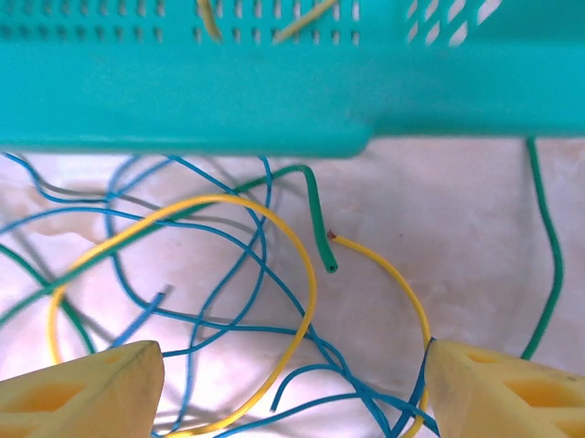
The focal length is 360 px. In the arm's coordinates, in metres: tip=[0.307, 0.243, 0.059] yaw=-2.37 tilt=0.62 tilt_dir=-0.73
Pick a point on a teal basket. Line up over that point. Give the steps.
Teal basket: pixel (102, 75)
Spot straight below the gripper: (300, 332)
Error right in the picture ~ -0.023 m
Error up in the picture ~ 0.048 m
Picture right, in the arm's axes = (cos(yaw), sin(yaw)) = (cos(-2.37), sin(-2.37)) = (-0.717, -0.697)
Picture up, in the arm's axes = (-sin(yaw), cos(yaw)) = (0.697, -0.717)
Move = error right * picture right + error up * picture up = -0.023 * (-0.717, -0.697) + 0.048 * (0.697, -0.717) = (0.050, -0.018) m
New position = tip + move = (0.307, 0.243) + (0.050, -0.018) = (0.357, 0.225) m
Length of the move = sqrt(0.050**2 + (-0.018)**2) = 0.053 m
Lined up already (within 0.02 m)? 0.053 >= 0.02, so no
